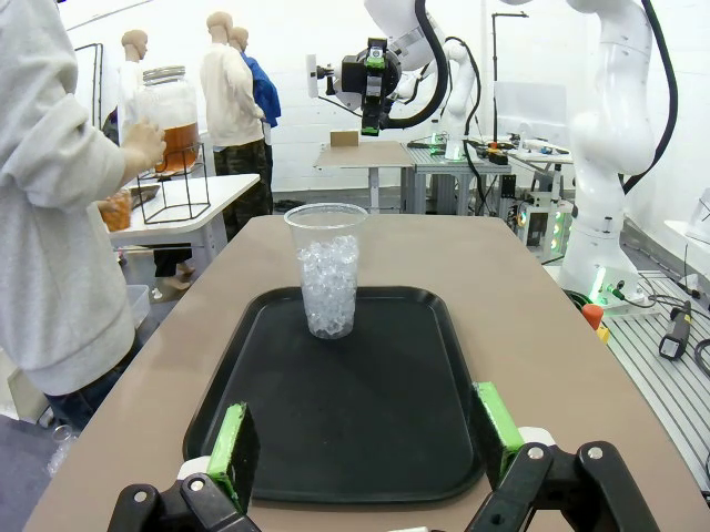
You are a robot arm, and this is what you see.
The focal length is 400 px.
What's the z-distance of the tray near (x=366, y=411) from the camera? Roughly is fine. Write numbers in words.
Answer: fifteen inches
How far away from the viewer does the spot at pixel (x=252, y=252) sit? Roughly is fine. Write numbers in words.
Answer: twenty-nine inches
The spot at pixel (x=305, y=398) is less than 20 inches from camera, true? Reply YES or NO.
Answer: YES
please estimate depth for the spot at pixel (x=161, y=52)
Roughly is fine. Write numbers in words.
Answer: one hundred thirty-five inches
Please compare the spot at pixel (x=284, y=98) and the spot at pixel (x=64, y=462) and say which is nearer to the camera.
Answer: the spot at pixel (x=64, y=462)
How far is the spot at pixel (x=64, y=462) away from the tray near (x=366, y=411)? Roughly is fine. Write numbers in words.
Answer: twelve inches
